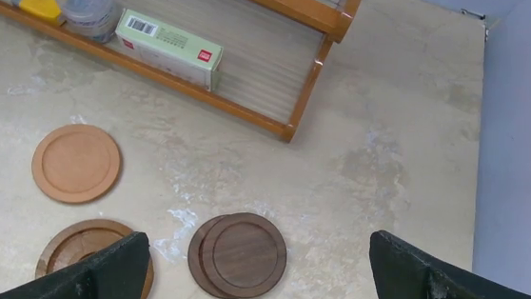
### What lateral correction lines the TCP up with the dark coaster at (243,255), in inches? Just the number. Count right as positive.
-0.7

### How far do I shift left or right to line up with the light brown coaster at (76,164), in inches? Just the number. Count right as positive.
-7.7

### How far to go forward till I'm level with the light brown coaster at (76,164), in inches? Just the number.
7.7

